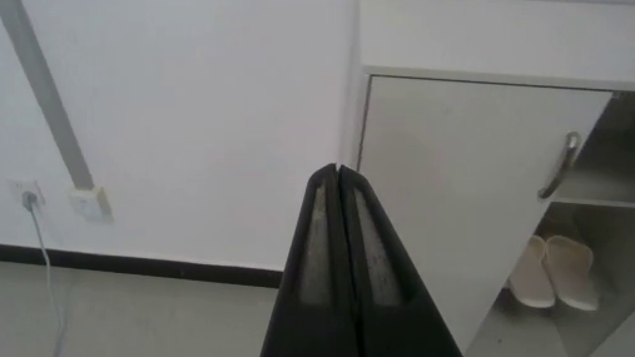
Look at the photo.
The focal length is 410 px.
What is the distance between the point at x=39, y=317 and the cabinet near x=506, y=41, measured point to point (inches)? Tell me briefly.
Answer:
Roughly 41.3 inches in a straight line.
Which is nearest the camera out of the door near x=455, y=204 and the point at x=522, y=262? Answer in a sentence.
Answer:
The door near x=455, y=204 is closer.
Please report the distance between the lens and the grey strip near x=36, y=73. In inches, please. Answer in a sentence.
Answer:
That's 26.0 inches.
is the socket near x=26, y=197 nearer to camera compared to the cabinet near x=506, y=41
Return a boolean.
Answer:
False
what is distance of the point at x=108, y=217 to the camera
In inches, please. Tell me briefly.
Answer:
34.2 inches.
